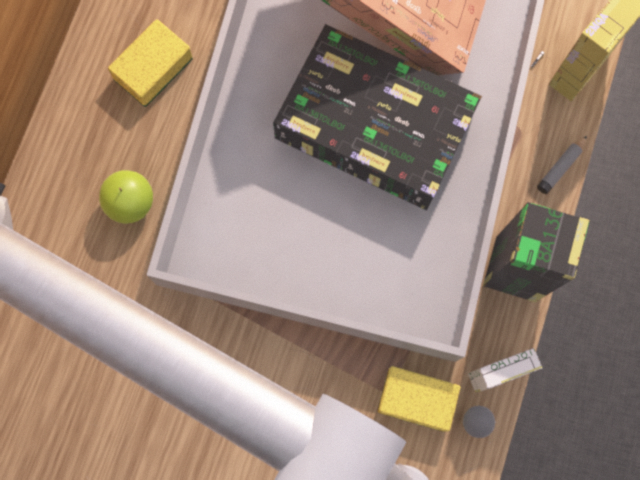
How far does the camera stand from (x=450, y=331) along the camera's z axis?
1.208 meters

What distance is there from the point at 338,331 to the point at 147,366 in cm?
61.5

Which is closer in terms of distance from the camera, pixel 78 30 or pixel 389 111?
pixel 389 111

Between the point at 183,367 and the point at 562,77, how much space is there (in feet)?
2.681

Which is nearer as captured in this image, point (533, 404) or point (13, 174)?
point (13, 174)

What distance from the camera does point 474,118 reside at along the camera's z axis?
1.270 m

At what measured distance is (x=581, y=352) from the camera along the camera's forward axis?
1867mm

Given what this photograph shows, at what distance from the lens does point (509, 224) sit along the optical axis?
1.148 meters

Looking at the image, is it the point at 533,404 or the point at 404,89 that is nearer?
the point at 404,89

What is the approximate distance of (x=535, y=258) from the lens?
41.05 inches

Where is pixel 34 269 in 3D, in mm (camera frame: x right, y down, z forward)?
(-196, 20, 641)

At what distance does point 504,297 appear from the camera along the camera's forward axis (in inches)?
48.08

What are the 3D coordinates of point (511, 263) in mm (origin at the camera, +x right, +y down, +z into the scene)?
(217, 27, 1062)

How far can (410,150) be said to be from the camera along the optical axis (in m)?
1.189

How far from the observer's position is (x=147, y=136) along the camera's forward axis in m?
1.263

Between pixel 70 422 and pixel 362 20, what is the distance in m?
0.626

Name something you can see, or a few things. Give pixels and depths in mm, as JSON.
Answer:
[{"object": "sponge", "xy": [150, 63], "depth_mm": 1242}]

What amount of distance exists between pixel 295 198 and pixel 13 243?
618mm
